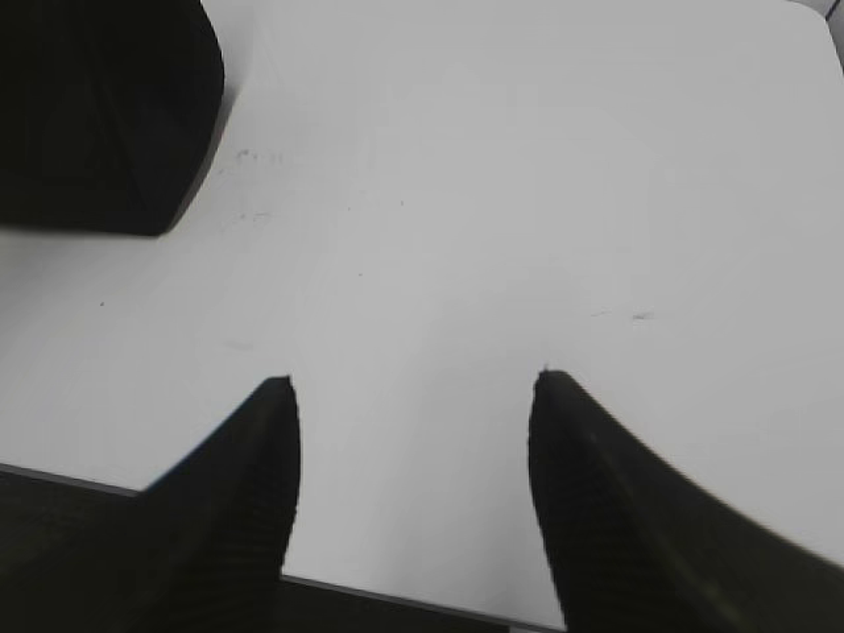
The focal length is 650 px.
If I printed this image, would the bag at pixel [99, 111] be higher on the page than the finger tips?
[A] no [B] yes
B
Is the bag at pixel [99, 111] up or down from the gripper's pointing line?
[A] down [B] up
B
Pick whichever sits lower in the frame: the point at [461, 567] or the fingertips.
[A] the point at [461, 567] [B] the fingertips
A
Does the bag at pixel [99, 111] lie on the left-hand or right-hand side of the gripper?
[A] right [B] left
B
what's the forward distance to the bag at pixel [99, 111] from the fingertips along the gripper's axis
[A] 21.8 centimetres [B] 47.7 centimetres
A
